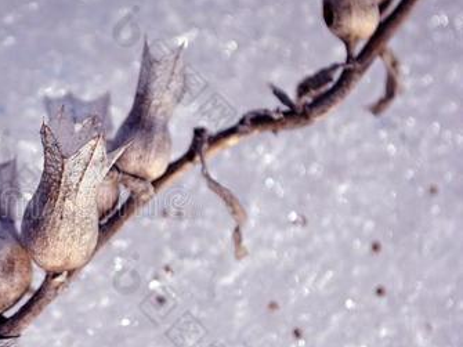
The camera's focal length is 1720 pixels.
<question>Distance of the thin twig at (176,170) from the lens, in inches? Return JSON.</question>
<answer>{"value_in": 11.1}</answer>
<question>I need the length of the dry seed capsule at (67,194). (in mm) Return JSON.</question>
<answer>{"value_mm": 24}</answer>
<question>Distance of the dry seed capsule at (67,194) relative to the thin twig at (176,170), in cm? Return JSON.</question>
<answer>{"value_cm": 2.9}</answer>
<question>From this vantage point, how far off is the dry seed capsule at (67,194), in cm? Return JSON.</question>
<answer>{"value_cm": 26.1}</answer>
